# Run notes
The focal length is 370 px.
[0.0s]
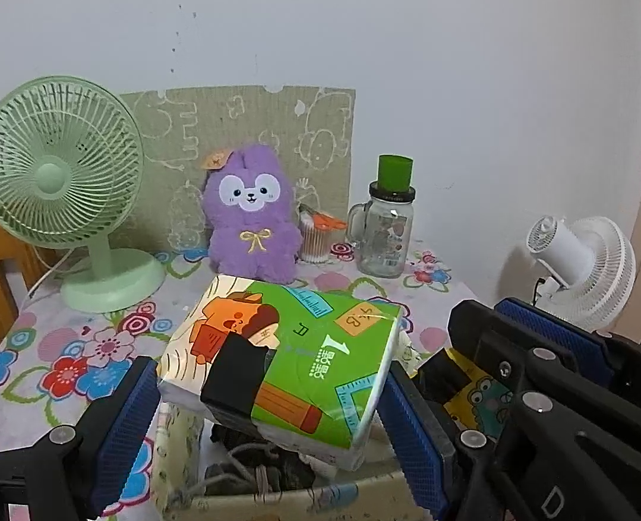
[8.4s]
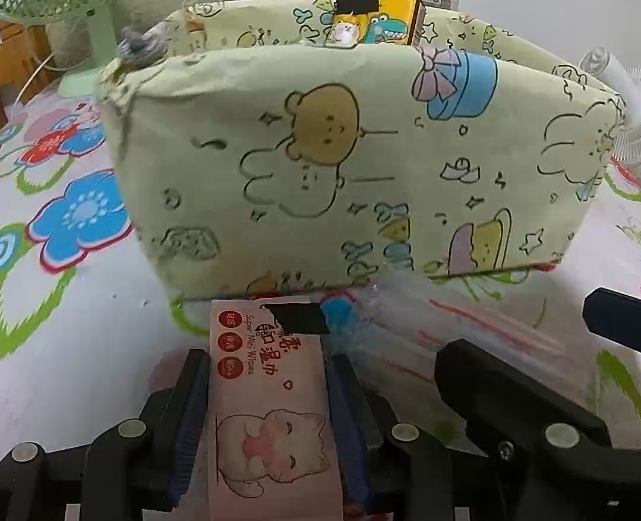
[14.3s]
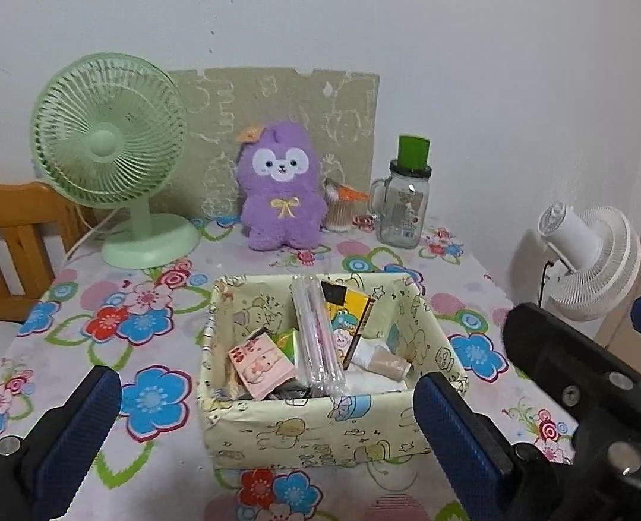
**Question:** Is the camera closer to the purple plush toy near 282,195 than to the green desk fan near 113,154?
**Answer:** Nope

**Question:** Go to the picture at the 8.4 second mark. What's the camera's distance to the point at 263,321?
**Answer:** Approx. 13.1 centimeters

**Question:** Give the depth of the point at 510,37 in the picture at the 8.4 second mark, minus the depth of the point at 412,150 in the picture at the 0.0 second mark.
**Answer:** -49.0 centimeters

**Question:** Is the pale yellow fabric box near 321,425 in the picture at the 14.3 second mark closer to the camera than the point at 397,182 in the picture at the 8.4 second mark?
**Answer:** Nope

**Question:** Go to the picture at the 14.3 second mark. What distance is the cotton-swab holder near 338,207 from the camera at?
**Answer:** Approx. 63.4 centimeters

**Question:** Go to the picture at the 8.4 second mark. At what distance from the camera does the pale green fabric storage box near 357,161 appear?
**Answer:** Approx. 10.2 centimeters

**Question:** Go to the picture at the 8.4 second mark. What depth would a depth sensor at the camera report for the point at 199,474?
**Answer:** Approx. 9.9 centimeters

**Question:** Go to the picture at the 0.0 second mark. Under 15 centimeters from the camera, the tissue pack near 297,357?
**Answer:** Yep

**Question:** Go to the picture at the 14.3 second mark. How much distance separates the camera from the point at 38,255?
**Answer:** Approx. 61.1 centimeters

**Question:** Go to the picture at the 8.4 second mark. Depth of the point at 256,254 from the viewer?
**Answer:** Approx. 12.4 centimeters

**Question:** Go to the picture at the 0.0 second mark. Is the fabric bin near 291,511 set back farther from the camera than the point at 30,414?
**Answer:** Nope

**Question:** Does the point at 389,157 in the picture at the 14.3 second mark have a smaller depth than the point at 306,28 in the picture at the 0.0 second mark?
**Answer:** Nope

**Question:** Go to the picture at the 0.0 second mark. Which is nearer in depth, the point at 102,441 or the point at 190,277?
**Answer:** The point at 102,441

